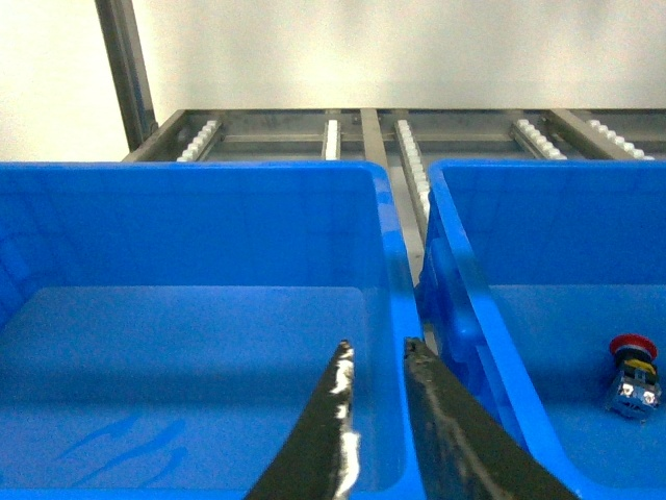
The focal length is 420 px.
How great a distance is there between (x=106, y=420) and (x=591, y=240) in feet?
1.69

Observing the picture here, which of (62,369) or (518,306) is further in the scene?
(518,306)

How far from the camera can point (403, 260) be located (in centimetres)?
29.3

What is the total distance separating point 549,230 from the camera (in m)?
0.45

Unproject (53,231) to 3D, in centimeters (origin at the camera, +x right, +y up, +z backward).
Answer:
(-31.0, 3.4, -44.8)

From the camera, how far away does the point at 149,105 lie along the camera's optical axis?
85.3 cm

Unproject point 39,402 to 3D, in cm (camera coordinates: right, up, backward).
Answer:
(-27.9, -12.8, -38.4)

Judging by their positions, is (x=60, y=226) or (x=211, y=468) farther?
(x=60, y=226)

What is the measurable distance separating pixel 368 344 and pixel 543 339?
18.4cm

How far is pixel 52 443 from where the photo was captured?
35.3cm

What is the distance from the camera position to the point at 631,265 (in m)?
0.48

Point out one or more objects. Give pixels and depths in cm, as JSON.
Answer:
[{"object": "red button", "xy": [634, 376], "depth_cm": 36.7}]

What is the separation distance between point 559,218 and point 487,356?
0.27 meters

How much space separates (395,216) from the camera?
0.34 m

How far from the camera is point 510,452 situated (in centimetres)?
6.9

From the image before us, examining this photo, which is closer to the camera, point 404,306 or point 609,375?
point 404,306

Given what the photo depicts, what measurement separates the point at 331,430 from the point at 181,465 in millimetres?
324

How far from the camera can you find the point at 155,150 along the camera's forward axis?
834 millimetres
